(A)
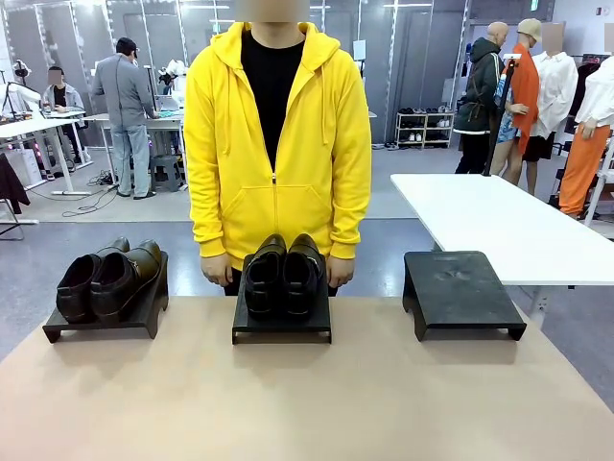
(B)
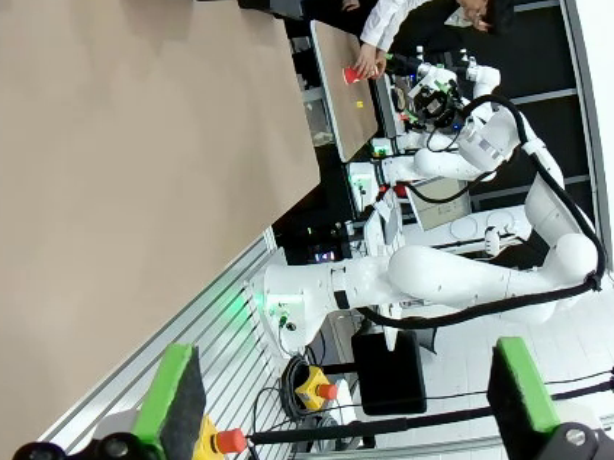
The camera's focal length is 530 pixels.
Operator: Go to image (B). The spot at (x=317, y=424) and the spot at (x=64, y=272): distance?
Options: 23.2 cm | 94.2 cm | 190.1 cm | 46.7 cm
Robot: 94.2 cm
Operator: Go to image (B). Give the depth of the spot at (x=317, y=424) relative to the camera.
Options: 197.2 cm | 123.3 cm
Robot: 123.3 cm
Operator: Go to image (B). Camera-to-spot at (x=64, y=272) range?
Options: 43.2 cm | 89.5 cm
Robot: 43.2 cm
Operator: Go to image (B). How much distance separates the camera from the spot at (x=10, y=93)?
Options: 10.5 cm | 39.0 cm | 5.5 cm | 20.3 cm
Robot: 39.0 cm
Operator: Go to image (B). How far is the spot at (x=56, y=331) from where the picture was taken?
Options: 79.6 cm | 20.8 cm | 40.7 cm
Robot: 40.7 cm
